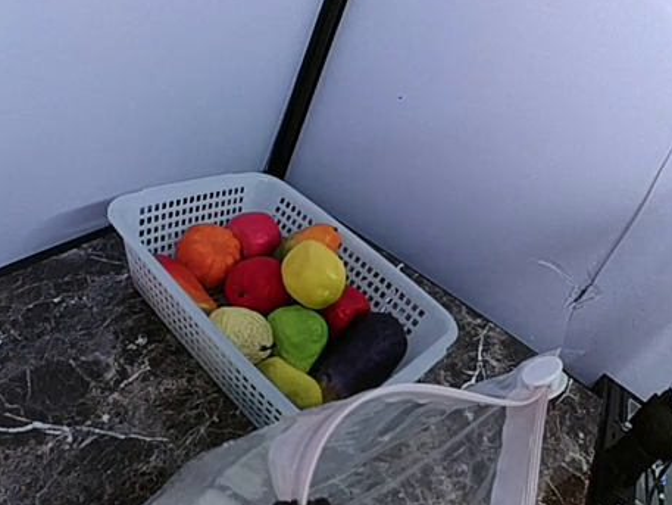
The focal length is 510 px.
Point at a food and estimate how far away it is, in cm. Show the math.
Location: (300, 332)
Endpoints: (267, 316), (321, 349)
Span in pixels = √((321 - 267)² + (349 - 316)²) = 63 px
True span ≈ 6.6 cm
Distance = focal length · true span / span in pixels = 510 · 6.6 / 63 = 53.4 cm
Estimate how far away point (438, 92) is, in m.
0.774
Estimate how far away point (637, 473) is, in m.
0.515
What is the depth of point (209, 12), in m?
0.618
